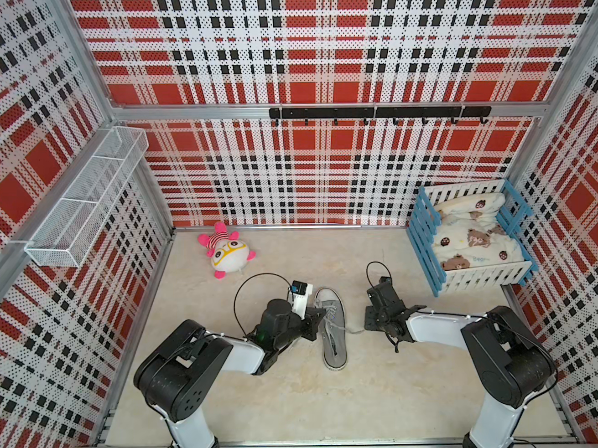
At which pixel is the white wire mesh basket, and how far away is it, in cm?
(64, 240), 69.4 cm
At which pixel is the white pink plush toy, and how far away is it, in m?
(228, 252), 1.065 m
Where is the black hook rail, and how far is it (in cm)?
(454, 113), 90.2 cm
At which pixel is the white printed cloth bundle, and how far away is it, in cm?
(466, 234), 106.4 cm
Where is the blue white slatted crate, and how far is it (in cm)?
(465, 236), 105.8 cm
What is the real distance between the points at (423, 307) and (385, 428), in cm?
32.5
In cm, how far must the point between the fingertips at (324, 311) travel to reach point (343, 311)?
9.0
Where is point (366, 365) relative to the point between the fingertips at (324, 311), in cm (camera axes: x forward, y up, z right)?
-1.2, -14.4, 11.5
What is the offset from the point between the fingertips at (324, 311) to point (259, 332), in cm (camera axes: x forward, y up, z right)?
-16.9, -2.2, -15.1
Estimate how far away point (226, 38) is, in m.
0.794
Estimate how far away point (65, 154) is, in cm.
76.7
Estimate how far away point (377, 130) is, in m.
0.988
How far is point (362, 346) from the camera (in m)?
0.948
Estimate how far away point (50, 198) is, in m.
0.705
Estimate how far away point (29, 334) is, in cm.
66.9
